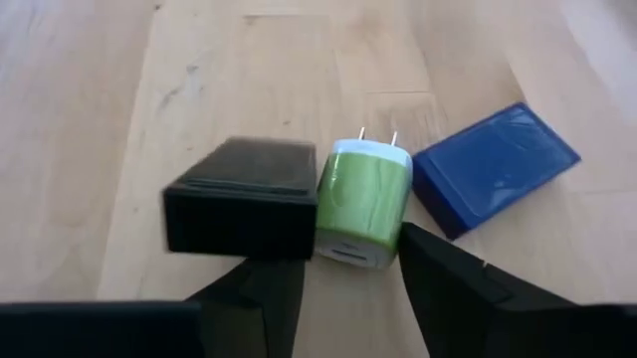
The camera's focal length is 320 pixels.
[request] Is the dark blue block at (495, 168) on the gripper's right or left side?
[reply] right
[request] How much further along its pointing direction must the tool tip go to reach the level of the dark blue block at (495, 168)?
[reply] 1.9 cm
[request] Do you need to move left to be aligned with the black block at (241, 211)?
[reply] yes
